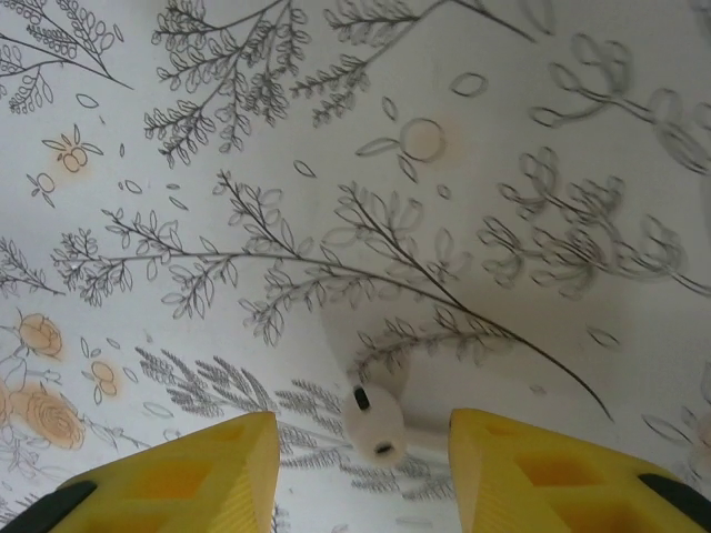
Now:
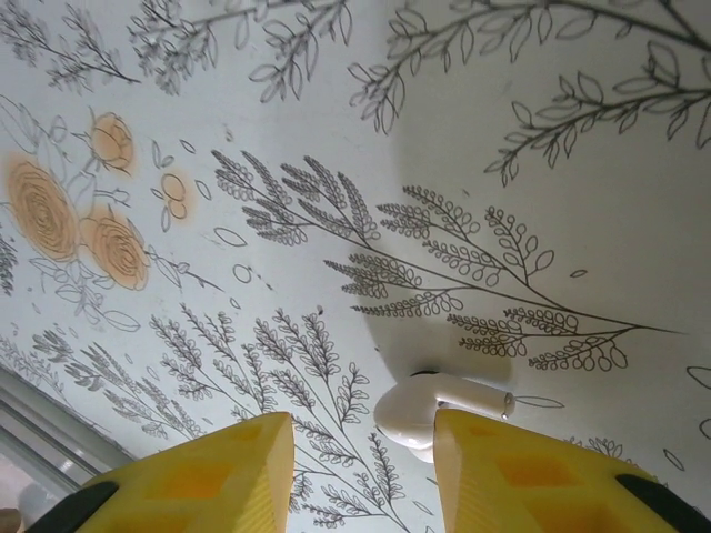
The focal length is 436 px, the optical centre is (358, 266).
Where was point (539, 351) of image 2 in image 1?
[406, 487]
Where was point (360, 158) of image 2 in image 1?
[256, 360]
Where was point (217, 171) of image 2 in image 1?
[141, 362]
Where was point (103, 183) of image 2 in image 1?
[34, 365]
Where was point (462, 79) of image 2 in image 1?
[321, 315]
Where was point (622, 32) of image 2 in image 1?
[416, 298]
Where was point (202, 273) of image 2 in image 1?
[136, 436]
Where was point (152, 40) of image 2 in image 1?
[74, 266]
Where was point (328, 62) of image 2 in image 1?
[222, 296]
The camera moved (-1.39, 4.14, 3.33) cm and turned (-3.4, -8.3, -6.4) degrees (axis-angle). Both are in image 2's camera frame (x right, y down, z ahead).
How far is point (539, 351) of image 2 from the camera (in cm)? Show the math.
Same point in image 1: (406, 487)
Lens distortion: small
Corrected for the turn = (406, 487) rotated by (3.4, 8.3, 6.4) degrees = (445, 467)
Parallax in y = 467 - 351 = 116 px
Pixels from centre = 467 - 266 = 201 px
Depth = (focal length * move down - pixels from centre * move ahead) / parallax = (436 * 4.14 - 201 * 3.33) / 116 = (1805.04 - 669.33) / 116 = 1135.71 / 116 = 9.8 cm
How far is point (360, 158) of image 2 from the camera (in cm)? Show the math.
Same point in image 1: (256, 360)
Lens distortion: small
Corrected for the turn = (256, 360) rotated by (3.4, 8.3, 6.4) degrees = (313, 323)
Parallax in y = 323 - 158 = 165 px
Pixels from centre = 323 - 266 = 57 px
Depth = (focal length * move down - pixels from centre * move ahead) / parallax = (436 * 4.14 - 57 * 3.33) / 165 = (1805.04 - 189.81) / 165 = 1615.23 / 165 = 9.8 cm
